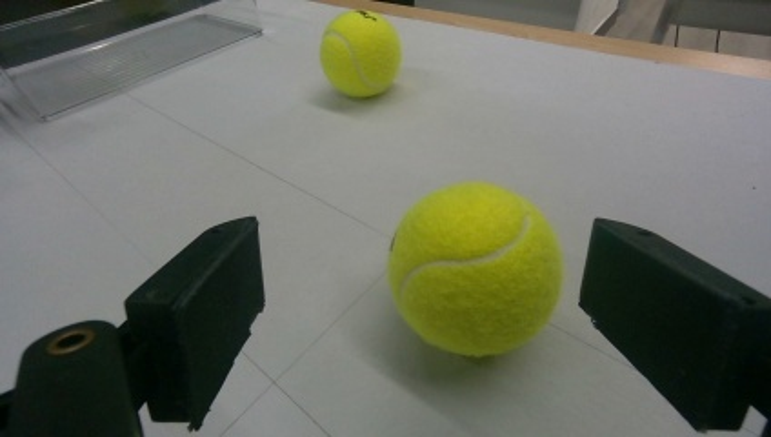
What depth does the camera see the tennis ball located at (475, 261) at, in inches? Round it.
5 inches
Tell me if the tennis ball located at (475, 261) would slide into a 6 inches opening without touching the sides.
yes
